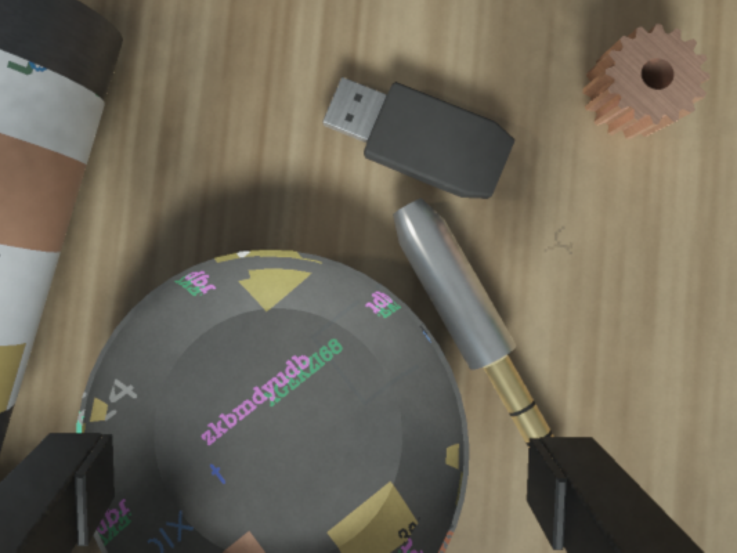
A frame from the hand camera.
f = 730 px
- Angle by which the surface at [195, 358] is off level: 0°
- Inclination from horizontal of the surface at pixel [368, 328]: 40°
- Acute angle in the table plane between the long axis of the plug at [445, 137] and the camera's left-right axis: 23°
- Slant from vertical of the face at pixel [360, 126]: 89°
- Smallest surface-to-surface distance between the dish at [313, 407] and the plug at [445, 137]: 1.1 in
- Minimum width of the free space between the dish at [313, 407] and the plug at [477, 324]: 0.3 in
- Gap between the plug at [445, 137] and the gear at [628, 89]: 0.8 in
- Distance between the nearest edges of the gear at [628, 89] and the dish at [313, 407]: 2.5 in
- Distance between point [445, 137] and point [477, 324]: 1.7 in
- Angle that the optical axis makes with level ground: 89°
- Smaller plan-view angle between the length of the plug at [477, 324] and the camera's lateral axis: 61°
